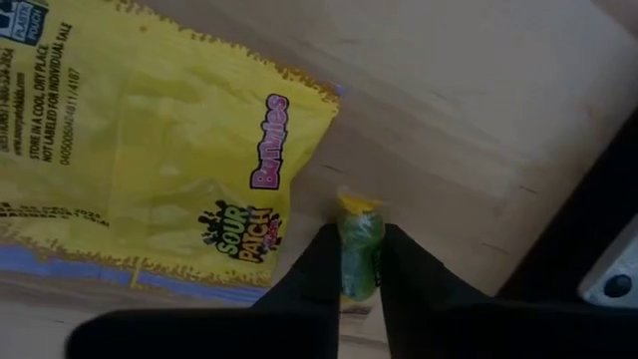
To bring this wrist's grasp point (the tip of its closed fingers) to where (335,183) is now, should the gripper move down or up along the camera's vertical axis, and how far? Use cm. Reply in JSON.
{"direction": "up", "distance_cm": 1.8}

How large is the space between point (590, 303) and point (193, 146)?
0.440 feet

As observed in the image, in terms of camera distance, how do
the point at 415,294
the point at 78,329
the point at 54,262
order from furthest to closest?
the point at 54,262
the point at 415,294
the point at 78,329

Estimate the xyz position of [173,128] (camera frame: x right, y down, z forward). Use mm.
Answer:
(-34, -12, 74)

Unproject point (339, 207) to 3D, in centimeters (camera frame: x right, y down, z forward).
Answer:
(0.6, 0.8, 10.3)

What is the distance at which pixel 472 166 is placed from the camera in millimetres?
108

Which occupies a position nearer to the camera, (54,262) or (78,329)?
(78,329)

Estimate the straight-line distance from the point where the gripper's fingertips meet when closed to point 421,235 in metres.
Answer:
0.026

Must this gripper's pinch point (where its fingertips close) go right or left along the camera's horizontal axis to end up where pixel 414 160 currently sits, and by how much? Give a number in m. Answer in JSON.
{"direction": "right", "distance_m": 0.019}

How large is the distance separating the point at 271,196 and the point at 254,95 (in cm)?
2.6

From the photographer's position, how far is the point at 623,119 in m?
0.113

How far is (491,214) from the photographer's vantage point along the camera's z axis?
4.68 inches

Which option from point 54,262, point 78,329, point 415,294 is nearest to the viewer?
point 78,329

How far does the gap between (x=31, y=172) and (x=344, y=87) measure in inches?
3.01

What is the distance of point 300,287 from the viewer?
64 millimetres

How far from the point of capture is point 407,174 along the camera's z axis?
103 mm

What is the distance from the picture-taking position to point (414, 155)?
0.101 meters

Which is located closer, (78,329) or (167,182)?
(78,329)

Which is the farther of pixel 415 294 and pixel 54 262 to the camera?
pixel 54 262

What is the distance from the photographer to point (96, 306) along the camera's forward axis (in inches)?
3.91

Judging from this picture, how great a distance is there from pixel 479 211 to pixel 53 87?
128 millimetres

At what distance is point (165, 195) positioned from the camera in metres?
0.080

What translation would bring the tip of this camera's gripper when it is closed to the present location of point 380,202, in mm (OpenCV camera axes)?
(8, -11, -4)

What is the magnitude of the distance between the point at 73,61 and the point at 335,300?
0.075m

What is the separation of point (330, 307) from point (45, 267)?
0.081m

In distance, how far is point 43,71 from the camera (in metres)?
0.066

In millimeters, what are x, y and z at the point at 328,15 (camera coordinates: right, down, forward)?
(2, -41, 80)
